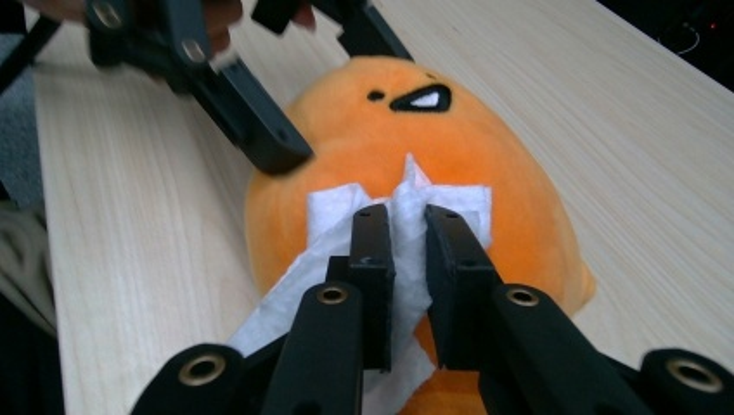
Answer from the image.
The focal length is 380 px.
Q: How far would I have to move to get from pixel [19, 263] to pixel [402, 393] in a straight line (m)?
A: 0.303
Q: Distance of the crumpled white wipe near [407, 215] from camera < 0.055 metres? Return a boolean.
A: false
Q: Can you tell if pixel [40, 317] is closer to the camera than pixel [461, 42]? Return a boolean.
A: true
Q: Depth of pixel [402, 393] from the viewer (m)?
A: 0.086
Q: Pixel [19, 263] vs pixel [379, 383]: is the first one nearer the camera? Return a boolean.
A: false
Q: Tell me: pixel [402, 139] or pixel [684, 125], which is nearer the camera?
A: pixel [402, 139]
Q: Length of the straight line joining pixel [40, 317] and the crumpled white wipe near [407, 215] (m)?
A: 0.277
